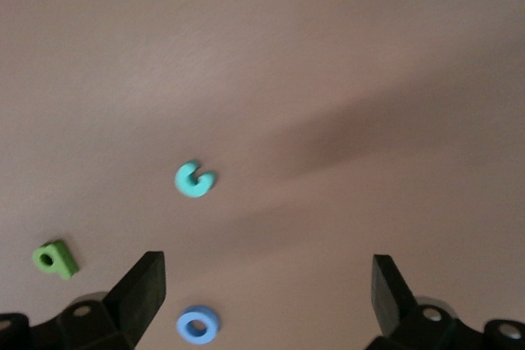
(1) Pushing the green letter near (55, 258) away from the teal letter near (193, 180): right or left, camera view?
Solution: left
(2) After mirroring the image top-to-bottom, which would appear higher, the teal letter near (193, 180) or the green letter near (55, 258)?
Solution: the green letter
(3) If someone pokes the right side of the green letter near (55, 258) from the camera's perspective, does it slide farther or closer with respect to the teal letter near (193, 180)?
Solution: farther
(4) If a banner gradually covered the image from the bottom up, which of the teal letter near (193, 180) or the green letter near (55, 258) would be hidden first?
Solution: the green letter
